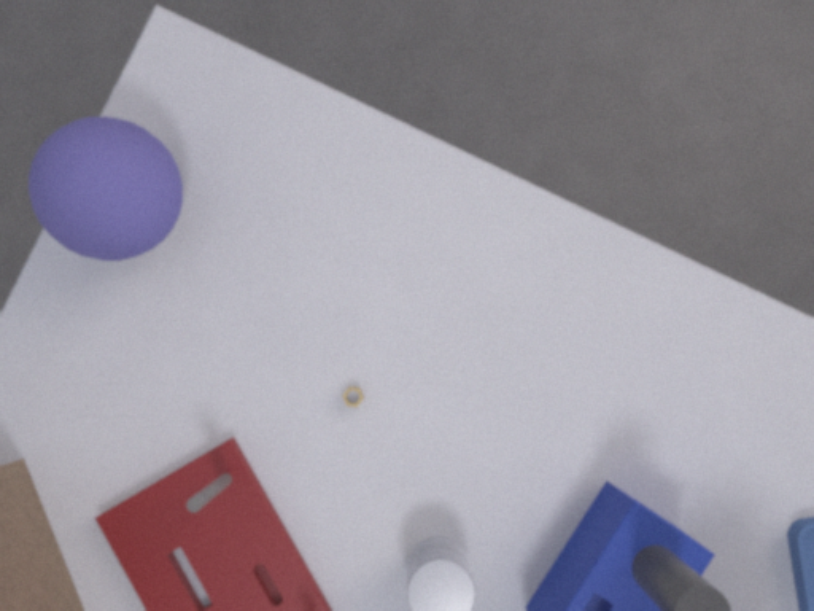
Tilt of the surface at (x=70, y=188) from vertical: 79 degrees
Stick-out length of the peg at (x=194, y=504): 0.052 m
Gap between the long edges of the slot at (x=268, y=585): 0.007 m
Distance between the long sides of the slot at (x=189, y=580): 0.008 m
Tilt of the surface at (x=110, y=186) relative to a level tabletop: 25 degrees
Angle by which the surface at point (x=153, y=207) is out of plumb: 27 degrees
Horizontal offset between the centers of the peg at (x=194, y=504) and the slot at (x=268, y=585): 0.056 m
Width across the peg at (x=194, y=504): 0.006 m
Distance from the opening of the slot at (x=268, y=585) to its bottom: 0.006 m
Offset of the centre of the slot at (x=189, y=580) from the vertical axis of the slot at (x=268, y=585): 0.039 m
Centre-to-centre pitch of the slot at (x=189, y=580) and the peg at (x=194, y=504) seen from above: 0.052 m
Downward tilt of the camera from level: 88 degrees
